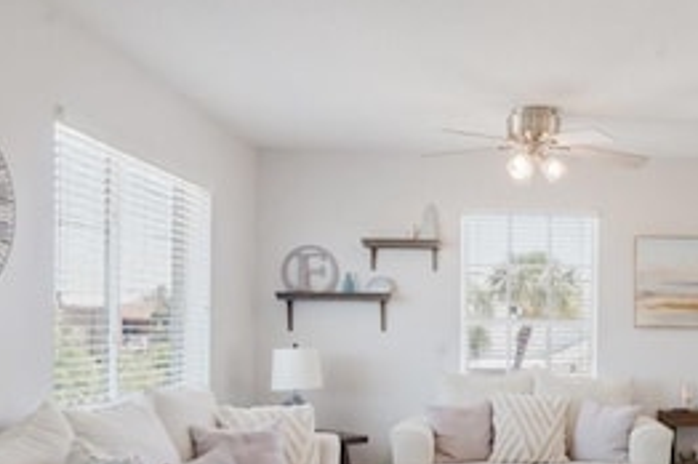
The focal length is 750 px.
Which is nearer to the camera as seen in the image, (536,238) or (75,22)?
(75,22)

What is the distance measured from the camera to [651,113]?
404 cm

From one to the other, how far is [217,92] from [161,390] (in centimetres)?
159

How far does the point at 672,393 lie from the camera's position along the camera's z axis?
15.6ft

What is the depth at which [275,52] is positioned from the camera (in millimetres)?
3709

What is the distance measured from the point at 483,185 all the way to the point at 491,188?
0.19 feet

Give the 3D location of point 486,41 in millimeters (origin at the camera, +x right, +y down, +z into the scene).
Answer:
(601, -791, 3286)

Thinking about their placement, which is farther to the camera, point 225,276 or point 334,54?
point 225,276

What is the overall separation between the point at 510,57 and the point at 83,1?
5.47 ft

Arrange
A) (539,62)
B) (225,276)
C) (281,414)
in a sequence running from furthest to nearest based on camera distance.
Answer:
(225,276), (281,414), (539,62)

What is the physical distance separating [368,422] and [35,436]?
2722 mm

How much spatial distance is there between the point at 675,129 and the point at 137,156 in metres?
2.91

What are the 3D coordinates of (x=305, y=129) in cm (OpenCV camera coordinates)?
(-21, -60, 503)

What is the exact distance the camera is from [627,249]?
498cm

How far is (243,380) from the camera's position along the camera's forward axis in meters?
5.27

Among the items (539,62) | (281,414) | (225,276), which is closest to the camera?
(539,62)

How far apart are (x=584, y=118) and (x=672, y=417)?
197 cm

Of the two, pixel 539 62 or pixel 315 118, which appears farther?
pixel 315 118

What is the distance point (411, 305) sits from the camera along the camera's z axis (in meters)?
5.26

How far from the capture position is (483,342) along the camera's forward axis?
16.8 ft

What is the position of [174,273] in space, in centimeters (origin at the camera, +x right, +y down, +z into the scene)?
(-91, 26, 457)

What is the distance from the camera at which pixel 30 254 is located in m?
3.31

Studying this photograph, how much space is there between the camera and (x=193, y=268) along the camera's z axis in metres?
4.77
